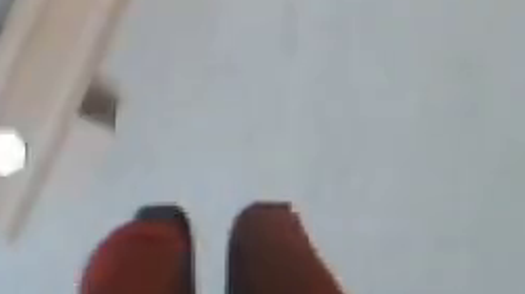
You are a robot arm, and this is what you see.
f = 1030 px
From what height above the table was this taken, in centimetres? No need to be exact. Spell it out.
Eighteen centimetres.
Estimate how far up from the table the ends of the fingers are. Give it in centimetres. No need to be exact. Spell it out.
Seven centimetres.
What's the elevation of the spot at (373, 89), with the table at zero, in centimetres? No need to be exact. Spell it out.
Zero centimetres.
